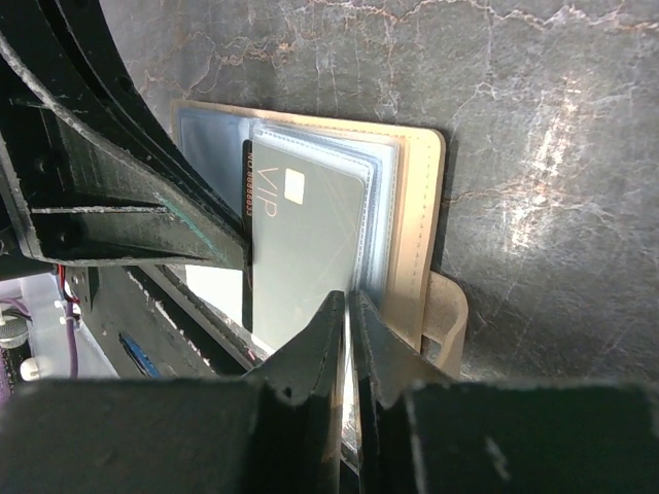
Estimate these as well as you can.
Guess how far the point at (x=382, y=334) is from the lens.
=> 101 mm
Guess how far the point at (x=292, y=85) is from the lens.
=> 166 mm
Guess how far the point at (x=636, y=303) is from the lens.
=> 94 mm
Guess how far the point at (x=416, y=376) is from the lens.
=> 78 mm
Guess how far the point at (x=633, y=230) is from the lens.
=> 92 mm
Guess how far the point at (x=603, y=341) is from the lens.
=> 100 mm
